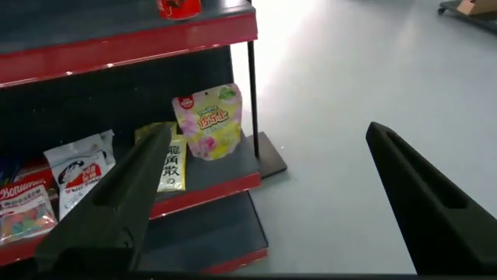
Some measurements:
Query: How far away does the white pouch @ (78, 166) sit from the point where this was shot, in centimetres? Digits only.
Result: 67.9
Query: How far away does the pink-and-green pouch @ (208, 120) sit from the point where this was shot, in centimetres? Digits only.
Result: 65.9
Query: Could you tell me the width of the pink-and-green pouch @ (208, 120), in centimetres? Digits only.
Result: 16.0
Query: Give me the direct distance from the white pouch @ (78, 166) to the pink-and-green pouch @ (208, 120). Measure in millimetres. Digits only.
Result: 373
